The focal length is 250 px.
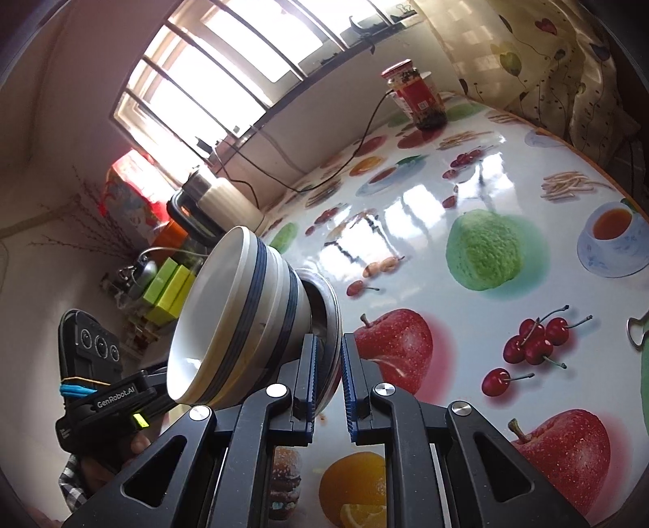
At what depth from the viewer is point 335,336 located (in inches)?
4.80

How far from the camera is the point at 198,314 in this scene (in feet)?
0.559

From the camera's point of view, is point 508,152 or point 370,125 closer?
point 508,152

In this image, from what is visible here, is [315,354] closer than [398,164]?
Yes

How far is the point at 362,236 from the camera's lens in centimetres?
30.5

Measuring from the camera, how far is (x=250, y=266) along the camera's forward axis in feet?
0.341

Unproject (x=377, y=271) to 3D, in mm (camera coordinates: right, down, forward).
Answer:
(54, -4, 249)

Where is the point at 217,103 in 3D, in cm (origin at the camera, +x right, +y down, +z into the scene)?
(-32.0, -51.5, 56.5)

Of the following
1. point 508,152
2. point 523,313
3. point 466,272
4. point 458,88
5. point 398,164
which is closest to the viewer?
point 523,313

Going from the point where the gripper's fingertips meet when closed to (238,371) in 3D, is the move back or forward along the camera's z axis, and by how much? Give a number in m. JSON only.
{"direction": "back", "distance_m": 0.034}

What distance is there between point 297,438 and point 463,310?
0.484 ft

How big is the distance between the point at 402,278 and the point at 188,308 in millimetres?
185

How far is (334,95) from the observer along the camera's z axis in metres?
0.524

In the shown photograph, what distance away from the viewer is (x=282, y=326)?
0.107 m

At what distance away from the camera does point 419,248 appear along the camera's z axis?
0.749ft

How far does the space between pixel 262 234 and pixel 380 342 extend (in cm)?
47.8

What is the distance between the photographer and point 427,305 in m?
0.186

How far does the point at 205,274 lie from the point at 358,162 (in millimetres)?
419

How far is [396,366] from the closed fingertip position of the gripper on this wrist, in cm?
7.4

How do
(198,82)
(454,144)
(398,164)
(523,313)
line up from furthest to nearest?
(198,82) → (398,164) → (454,144) → (523,313)

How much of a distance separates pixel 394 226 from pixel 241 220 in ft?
1.401

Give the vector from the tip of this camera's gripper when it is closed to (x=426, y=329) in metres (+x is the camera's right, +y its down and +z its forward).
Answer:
(0.076, 0.003, 0.044)

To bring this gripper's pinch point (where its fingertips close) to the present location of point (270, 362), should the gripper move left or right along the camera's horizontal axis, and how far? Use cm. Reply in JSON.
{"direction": "left", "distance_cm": 2.5}

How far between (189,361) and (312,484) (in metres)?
0.133

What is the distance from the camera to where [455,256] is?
19.3 centimetres

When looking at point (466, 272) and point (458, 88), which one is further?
point (458, 88)

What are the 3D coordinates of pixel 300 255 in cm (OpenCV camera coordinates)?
(-3.6, -3.1, 38.6)
